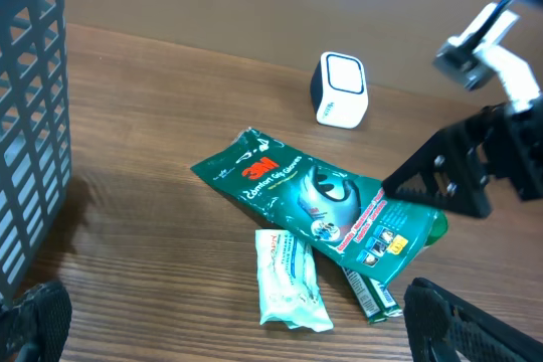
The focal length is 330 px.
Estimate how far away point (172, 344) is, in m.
0.313
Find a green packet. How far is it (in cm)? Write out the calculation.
Pixel: (326, 202)
Edges: (218, 152), (417, 252)
Size in pixels = √((417 − 218)² + (252 − 152)²) = 223 px
Physical size ≈ 29.3 cm
Depth = focal length × physical size ÷ size in pixels = 330 × 29.3 ÷ 223 = 43.4 cm
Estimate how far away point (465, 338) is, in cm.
6.9
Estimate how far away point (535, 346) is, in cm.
6.2
